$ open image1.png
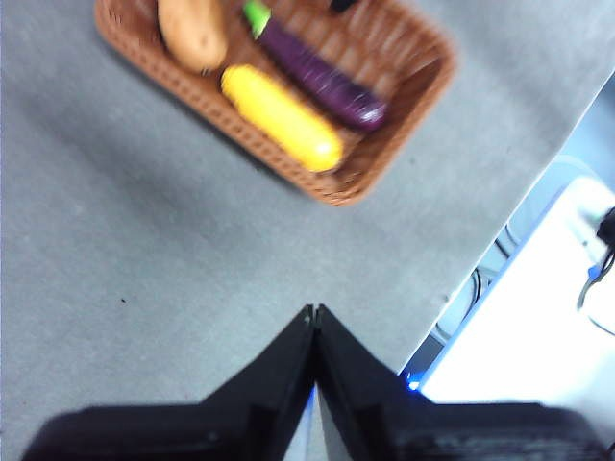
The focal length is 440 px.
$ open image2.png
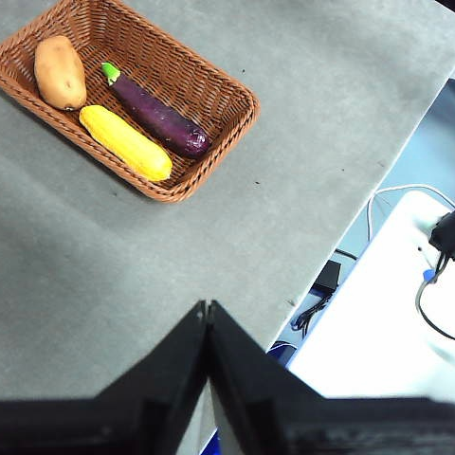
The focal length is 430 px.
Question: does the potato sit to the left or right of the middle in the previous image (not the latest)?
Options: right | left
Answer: left

